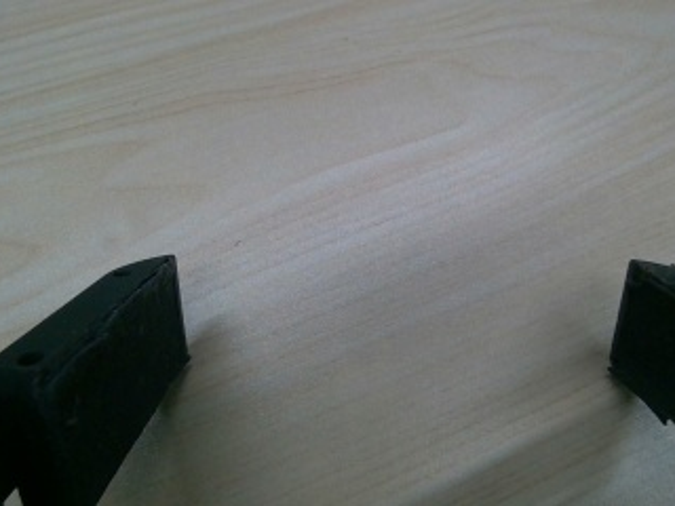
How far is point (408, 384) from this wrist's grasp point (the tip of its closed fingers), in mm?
25

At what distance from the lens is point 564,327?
0.336 feet

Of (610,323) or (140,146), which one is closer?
(610,323)

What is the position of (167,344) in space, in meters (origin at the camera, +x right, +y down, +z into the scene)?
(-0.031, 0.017, 0.084)

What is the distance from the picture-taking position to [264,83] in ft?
0.459

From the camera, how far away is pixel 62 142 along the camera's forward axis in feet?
0.435

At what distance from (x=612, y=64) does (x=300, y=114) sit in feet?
0.323

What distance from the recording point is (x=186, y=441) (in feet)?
0.316

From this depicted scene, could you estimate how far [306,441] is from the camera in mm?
95

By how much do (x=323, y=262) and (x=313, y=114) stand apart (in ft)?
0.156

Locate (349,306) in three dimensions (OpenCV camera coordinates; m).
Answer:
(0.003, 0.013, 0.107)

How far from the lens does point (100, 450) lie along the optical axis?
0.218 ft

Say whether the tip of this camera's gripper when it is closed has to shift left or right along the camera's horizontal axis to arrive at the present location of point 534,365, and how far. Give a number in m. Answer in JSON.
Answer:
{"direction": "right", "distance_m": 0.029}

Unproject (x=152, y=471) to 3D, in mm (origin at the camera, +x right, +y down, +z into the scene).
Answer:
(-38, 45, 95)

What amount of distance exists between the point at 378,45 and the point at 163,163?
0.076m

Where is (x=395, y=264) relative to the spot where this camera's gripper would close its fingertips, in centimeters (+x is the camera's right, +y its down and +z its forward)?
(0.0, -0.5, -0.2)

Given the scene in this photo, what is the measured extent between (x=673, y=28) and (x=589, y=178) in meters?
0.073

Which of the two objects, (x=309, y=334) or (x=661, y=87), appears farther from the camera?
(x=661, y=87)

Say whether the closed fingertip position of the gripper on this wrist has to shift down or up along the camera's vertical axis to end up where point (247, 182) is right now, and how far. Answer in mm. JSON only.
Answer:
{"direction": "up", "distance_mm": 26}

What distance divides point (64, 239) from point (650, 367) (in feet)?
0.436

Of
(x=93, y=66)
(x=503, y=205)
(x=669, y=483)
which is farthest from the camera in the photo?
(x=93, y=66)

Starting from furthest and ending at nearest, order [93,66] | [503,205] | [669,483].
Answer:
[93,66], [503,205], [669,483]

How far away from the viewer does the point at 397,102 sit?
0.135 metres

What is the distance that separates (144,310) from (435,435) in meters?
0.062

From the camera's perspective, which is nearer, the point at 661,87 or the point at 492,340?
the point at 492,340

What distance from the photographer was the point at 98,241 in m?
0.118

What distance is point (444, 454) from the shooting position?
92 mm
